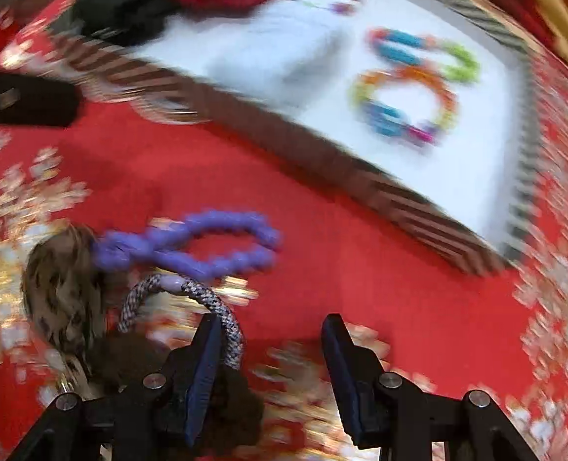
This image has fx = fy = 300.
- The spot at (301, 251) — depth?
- 134 millimeters
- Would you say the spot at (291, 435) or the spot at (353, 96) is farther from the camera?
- the spot at (353, 96)
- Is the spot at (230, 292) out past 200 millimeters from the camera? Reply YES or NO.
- NO
